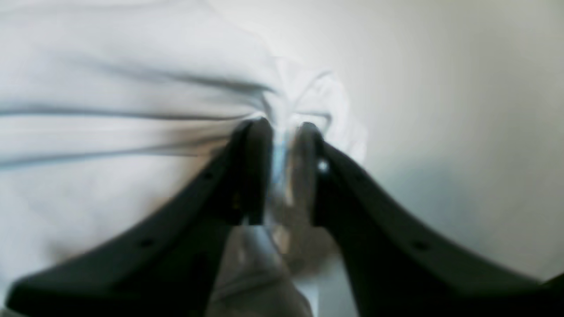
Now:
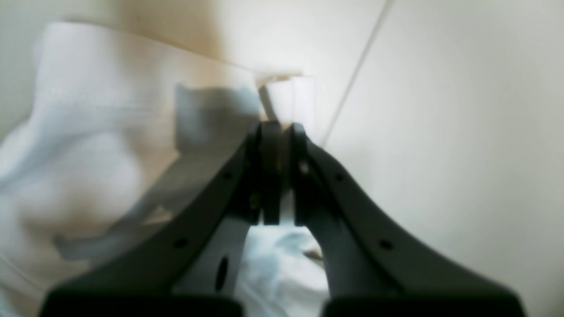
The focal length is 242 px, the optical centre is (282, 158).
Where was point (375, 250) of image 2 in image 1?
on the gripper
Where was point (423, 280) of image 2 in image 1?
on the gripper
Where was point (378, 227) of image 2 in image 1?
on the gripper
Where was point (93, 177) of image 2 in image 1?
out of view
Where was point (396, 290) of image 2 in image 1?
on the gripper
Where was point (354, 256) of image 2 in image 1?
on the gripper
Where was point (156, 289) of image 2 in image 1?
on the gripper
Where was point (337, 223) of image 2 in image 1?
on the gripper
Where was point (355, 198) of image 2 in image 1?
on the gripper
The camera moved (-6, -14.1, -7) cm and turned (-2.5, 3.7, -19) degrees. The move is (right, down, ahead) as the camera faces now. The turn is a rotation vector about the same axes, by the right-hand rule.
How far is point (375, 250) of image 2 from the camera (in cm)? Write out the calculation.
Same point in image 1: it moves with the camera, so can't triangulate
Depth by eye ≈ 5.5 cm
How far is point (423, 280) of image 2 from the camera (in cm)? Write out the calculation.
Same point in image 1: it moves with the camera, so can't triangulate
Depth by eye ≈ 4.7 cm
